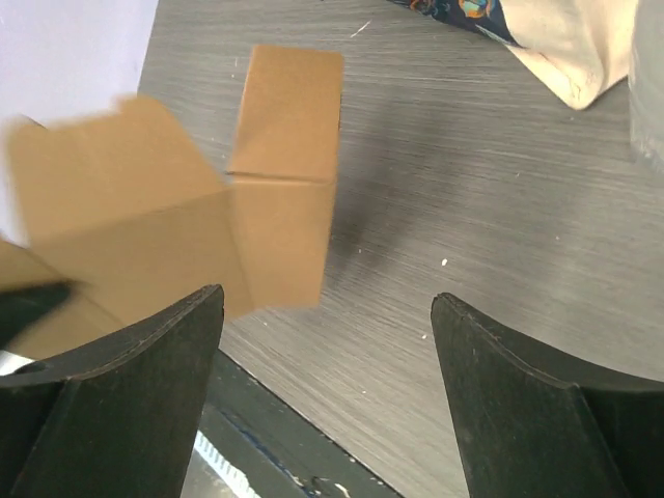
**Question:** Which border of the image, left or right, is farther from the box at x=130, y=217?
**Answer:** Right.

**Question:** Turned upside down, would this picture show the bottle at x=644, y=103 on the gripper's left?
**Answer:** Yes.

